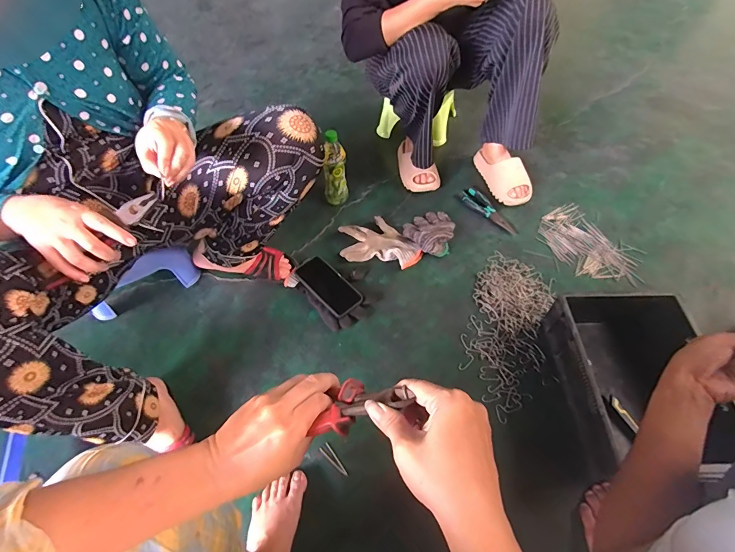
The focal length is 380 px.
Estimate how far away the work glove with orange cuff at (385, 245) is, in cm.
96.9
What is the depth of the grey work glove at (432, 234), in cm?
99.2
